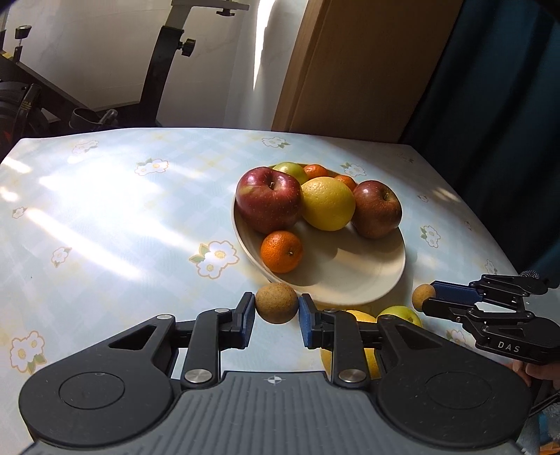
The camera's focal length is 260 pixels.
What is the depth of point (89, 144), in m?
0.315
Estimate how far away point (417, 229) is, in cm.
35.4
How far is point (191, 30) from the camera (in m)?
0.688
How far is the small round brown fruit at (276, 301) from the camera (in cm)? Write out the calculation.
True size ≈ 2.4 cm
Opposite edges: (276, 282), (276, 323)
Size in the image = 323 − 282 = 41 px
Depth = focal length × true size / size in the image = 260 × 2.4 / 41 = 15.2 cm
